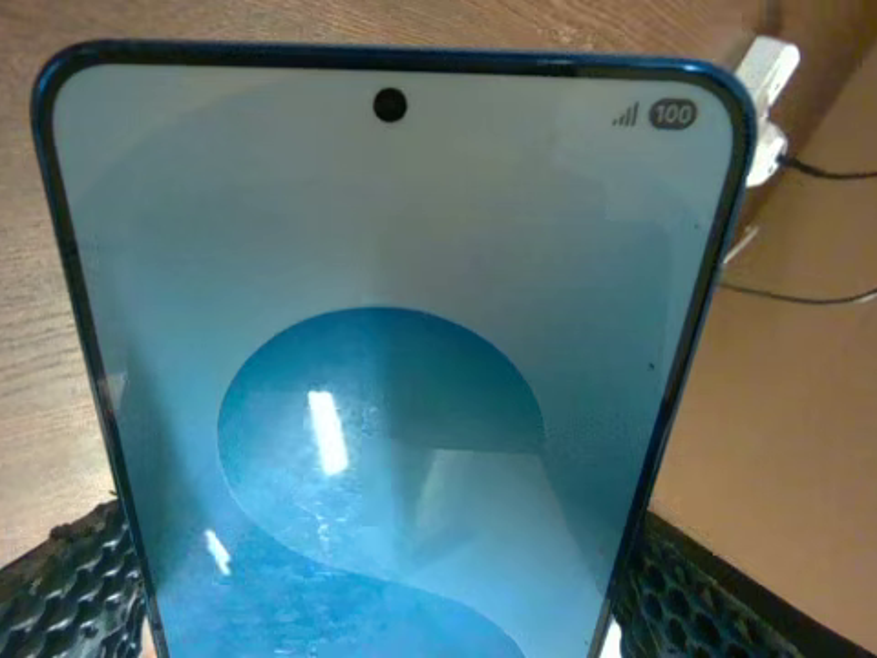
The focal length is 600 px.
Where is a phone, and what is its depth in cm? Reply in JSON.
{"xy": [393, 236], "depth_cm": 6.0}
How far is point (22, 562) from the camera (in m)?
0.075
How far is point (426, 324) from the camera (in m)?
0.066
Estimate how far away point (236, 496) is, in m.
0.078
